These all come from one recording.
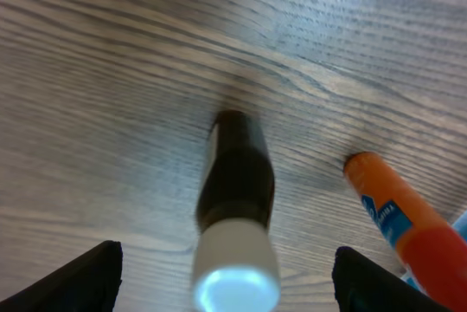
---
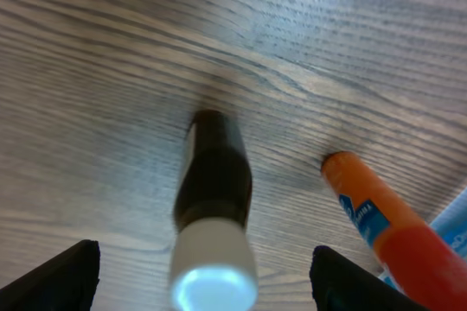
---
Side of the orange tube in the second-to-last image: right.
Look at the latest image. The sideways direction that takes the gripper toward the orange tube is right.
